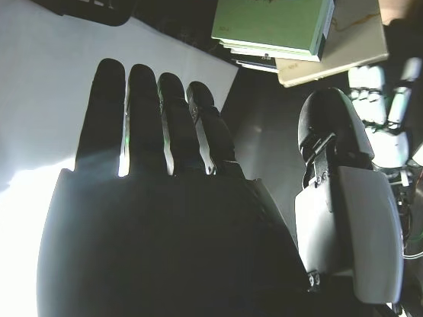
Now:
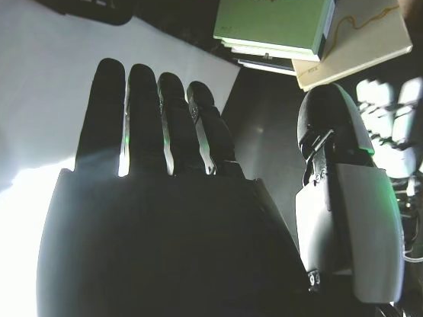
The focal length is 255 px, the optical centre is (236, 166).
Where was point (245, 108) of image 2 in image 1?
[243, 108]
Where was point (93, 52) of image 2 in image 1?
[90, 52]
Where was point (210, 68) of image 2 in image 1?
[209, 69]
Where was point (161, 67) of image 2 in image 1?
[161, 67]
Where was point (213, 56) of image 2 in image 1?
[212, 56]
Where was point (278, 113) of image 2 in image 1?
[276, 113]
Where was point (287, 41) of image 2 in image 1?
[285, 42]
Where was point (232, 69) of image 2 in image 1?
[231, 70]
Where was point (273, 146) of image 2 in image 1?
[271, 146]
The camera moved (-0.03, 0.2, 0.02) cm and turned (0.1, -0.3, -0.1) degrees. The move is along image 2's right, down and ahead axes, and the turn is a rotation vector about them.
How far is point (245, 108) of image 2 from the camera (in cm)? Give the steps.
Same point in image 1: (243, 108)
Lens distortion: small
Without the rotation = (243, 108) rotated by (-0.1, 0.3, 0.1) degrees = (244, 108)
Disparity in x = 244 - 245 = -1 px, too small to triangulate
Depth: about 97.7 cm
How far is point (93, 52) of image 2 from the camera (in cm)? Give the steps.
Same point in image 1: (90, 52)
Lens distortion: small
Without the rotation = (90, 52) rotated by (-0.1, 0.3, 0.1) degrees = (92, 53)
Disparity in x = 92 - 93 = -1 px, too small to triangulate
Depth: about 43.1 cm
